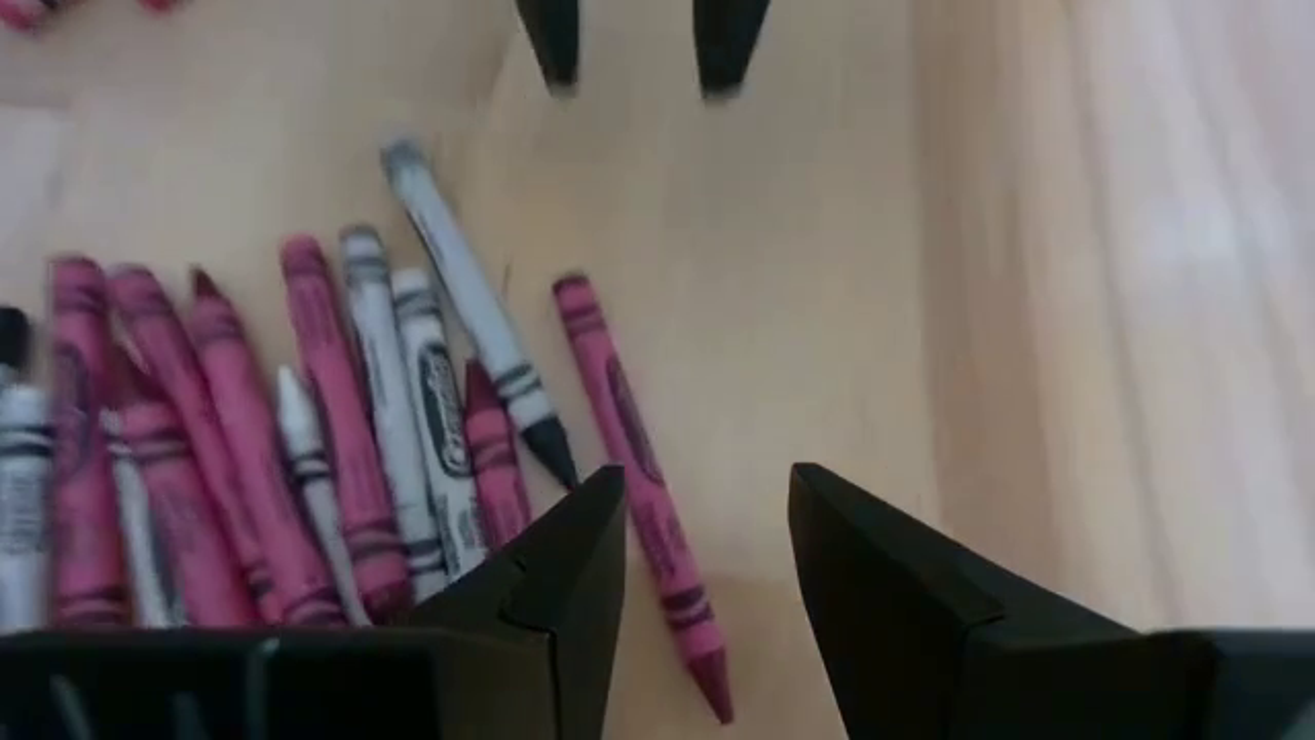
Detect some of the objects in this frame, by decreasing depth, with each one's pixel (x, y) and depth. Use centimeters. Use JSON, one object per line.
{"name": "white crayon", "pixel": [496, 340], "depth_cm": 13.6}
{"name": "pink crayon", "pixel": [142, 305], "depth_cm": 13.2}
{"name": "white crayon", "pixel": [432, 383], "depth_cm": 13.1}
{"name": "white crayon", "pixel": [296, 416], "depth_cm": 12.5}
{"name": "pink crayon", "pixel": [502, 498], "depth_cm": 12.3}
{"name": "pink crayon", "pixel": [683, 593], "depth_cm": 12.3}
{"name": "white crayon", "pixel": [426, 539], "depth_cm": 12.0}
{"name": "pink crayon", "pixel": [377, 551], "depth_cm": 11.6}
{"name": "pink crayon", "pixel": [89, 562], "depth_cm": 11.4}
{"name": "white crayon", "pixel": [157, 597], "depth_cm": 11.2}
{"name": "pink crayon", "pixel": [305, 588], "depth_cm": 11.2}
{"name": "pink crayon", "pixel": [214, 593], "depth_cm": 11.1}

